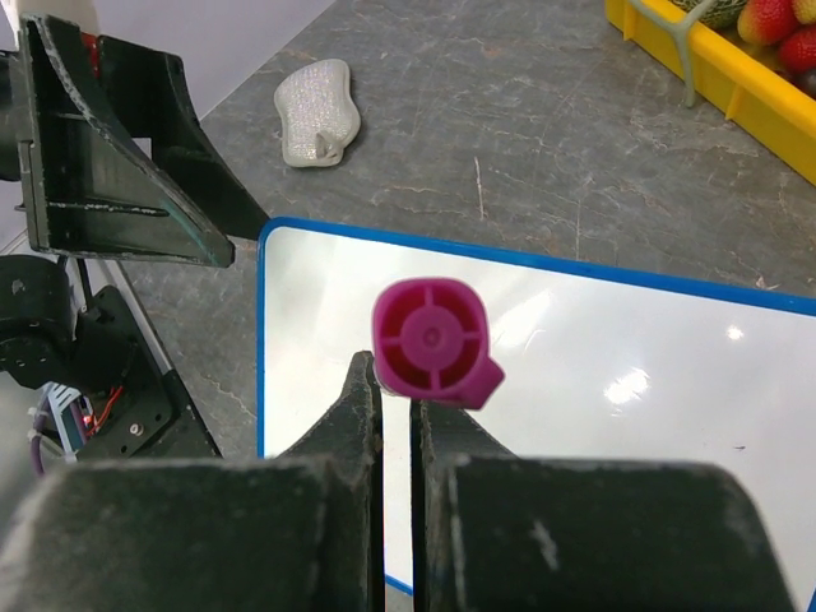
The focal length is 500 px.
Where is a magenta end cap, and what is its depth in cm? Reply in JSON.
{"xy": [431, 334], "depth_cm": 8.4}
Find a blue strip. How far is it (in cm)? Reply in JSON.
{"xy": [757, 298], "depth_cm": 18.1}
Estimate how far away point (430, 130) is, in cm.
48.1
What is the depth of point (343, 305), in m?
0.27
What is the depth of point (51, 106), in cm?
21.1
